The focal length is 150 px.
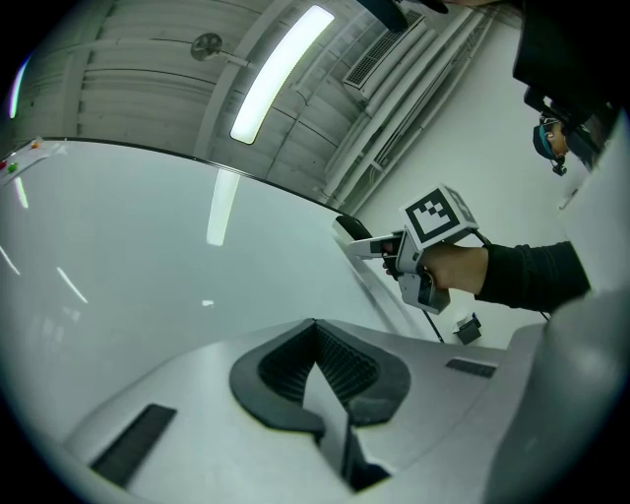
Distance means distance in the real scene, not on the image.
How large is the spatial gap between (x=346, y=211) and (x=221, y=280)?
179.7 centimetres

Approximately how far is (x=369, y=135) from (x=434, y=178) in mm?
711

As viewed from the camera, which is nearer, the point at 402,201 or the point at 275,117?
the point at 275,117

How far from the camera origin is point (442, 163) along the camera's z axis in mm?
998

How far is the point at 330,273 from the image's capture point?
0.237m

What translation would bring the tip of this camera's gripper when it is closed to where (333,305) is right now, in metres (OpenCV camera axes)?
(0.016, 0.020, 0.078)

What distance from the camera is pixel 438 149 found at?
1.021 m

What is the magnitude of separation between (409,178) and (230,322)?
172.6 cm

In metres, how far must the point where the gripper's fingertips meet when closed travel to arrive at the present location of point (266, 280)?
0.083

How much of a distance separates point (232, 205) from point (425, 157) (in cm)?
175.6

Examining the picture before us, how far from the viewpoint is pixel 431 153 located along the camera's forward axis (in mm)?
1080

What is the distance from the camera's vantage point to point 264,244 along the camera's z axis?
0.658 ft

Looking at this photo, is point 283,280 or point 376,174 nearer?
point 283,280

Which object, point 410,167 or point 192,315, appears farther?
point 410,167

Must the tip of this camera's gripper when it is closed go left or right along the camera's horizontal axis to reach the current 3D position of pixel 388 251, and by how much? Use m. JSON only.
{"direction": "right", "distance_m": 0.104}

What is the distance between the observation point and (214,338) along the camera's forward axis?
9.2cm

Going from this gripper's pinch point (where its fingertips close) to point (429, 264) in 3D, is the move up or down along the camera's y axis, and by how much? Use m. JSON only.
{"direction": "up", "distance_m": 0.036}

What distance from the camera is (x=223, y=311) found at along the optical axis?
11.1 cm

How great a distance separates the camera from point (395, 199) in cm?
136.5

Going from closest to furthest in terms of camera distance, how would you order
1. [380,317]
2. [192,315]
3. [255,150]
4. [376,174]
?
[192,315], [380,317], [255,150], [376,174]

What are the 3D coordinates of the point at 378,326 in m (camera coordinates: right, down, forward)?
(0.098, 0.117, 0.203)

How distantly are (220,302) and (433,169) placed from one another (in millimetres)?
1723

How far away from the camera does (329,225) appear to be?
38.1cm

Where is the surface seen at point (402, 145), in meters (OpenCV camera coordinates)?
(0.939, -1.133, 1.265)

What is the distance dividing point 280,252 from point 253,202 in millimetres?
129

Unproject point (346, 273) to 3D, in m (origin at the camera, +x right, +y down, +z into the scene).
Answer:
(0.058, 0.042, 0.263)

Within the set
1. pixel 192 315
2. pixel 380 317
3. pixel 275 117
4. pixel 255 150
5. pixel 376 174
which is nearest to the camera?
pixel 192 315
